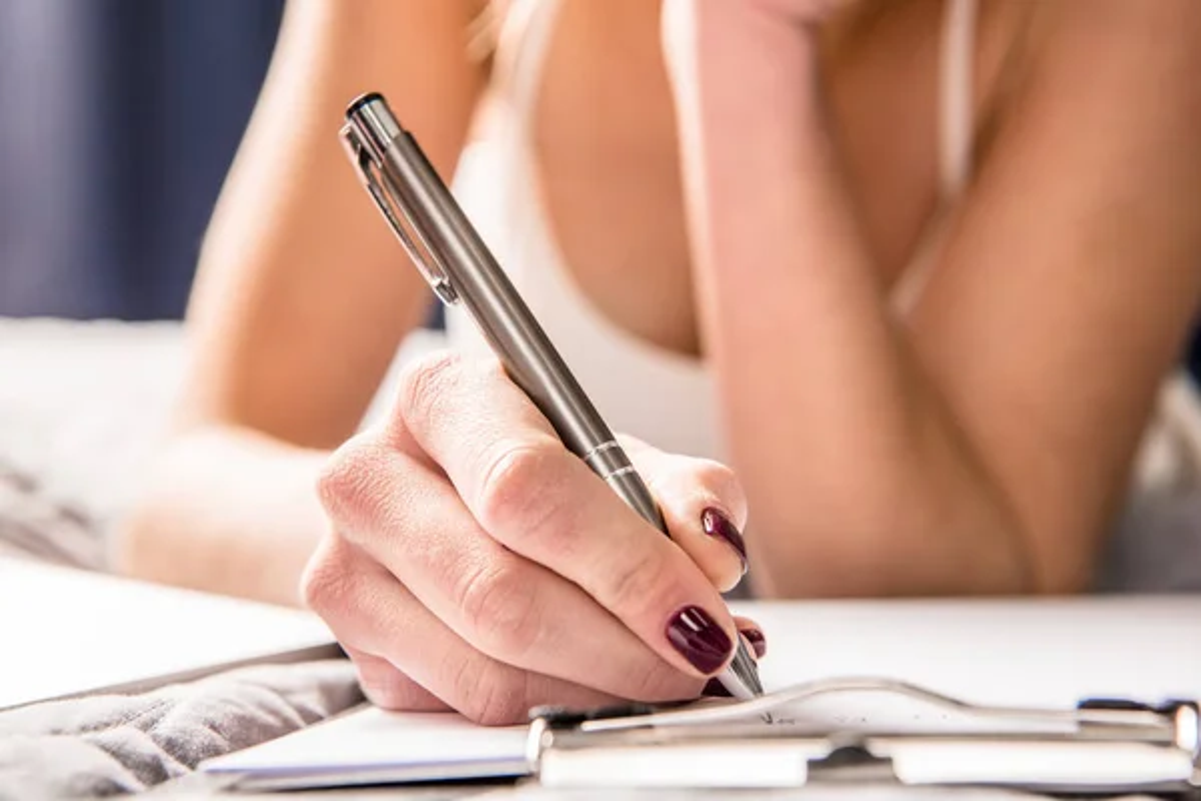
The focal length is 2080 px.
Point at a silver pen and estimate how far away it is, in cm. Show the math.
Position in the image: (497, 309)
Endpoints: (353, 105), (761, 693)
Apparent size = sqrt((761 - 353)^2 + (693 - 105)^2) = 716 px
Real size ≈ 13.2 cm
Depth = focal length * real size / apparent size = 2080 * 13.2 / 716 = 38.3 cm
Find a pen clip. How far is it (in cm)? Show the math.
Position in the image: (397, 215)
Endpoints: (343, 127), (451, 303)
Apparent size = sqrt((451 - 343)^2 + (303 - 127)^2) = 206 px
Real size ≈ 3.9 cm
Depth = focal length * real size / apparent size = 2080 * 3.9 / 206 = 39.4 cm
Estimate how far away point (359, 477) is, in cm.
39.8
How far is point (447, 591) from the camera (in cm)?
37.6
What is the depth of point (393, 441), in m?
0.402
